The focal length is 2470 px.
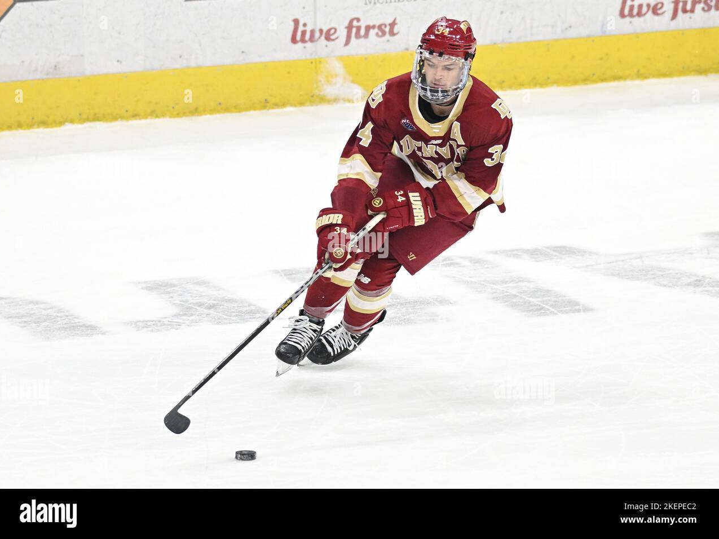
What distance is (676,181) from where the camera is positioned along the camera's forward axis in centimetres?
1174

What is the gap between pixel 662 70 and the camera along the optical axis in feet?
53.8

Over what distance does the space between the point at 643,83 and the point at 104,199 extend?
5782 mm

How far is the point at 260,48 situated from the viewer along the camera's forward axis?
14.8 m

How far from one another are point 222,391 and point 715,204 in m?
4.70

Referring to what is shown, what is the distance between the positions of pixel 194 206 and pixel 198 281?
2117mm

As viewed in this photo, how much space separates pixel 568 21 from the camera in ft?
52.3

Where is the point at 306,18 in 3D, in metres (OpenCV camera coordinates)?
(-0.32, -1.51, 14.87)

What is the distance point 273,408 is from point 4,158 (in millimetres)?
6448

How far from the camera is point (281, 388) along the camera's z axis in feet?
22.6

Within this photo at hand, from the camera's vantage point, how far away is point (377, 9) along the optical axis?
49.6ft

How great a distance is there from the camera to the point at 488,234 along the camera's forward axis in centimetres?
1029

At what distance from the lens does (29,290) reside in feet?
29.2

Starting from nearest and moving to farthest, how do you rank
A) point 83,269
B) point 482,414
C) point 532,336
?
point 482,414, point 532,336, point 83,269

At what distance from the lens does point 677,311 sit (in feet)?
26.8

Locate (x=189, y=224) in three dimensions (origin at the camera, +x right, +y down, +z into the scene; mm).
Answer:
(-726, -192, 10586)

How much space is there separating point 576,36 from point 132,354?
9.00m

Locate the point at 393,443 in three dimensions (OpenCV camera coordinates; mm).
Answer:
(83, 428, 6094)

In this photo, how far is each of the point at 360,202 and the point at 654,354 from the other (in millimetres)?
1111

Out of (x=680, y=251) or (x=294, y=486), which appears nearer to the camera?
(x=294, y=486)

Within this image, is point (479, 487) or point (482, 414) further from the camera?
point (482, 414)

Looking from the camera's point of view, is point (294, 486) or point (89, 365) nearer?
point (294, 486)
